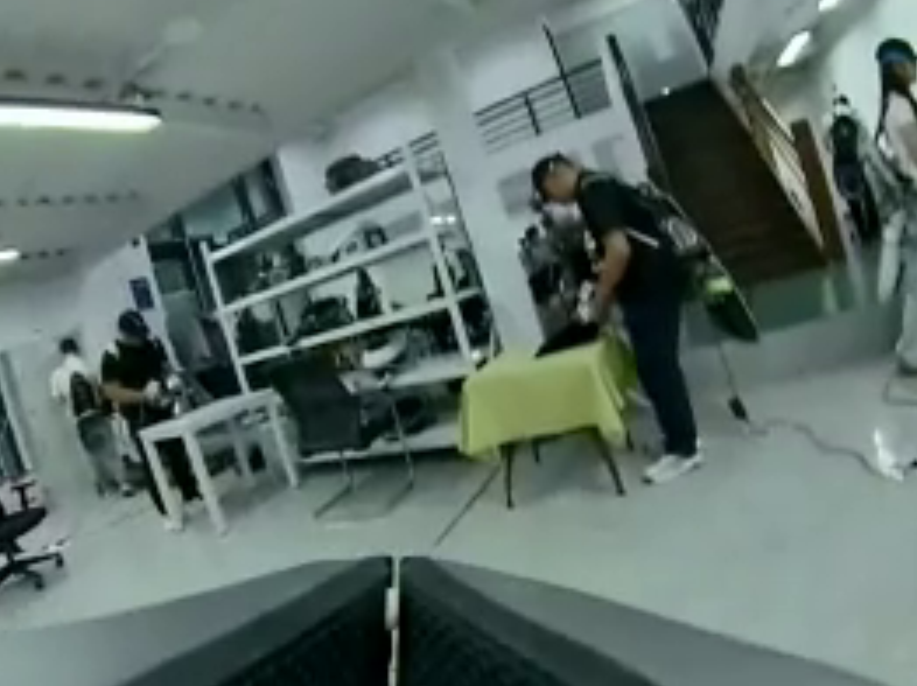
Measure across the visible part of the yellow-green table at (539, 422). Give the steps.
True size ≈ 43.1 cm
Endpoints: (461, 433), (631, 411)
Apparent size = √((631 − 461)² + (433 − 411)²) = 171 px
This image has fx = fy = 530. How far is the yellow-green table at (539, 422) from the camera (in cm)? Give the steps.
Depth = focal length × true size / apparent size = 530 × 43.1 / 171 = 133.6 cm
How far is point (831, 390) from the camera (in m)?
1.302
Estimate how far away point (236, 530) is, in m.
1.765
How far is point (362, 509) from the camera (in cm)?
166.2
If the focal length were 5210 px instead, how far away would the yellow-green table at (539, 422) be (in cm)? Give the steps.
Depth = focal length × true size / apparent size = 5210 × 43.1 / 171 = 1313.2 cm
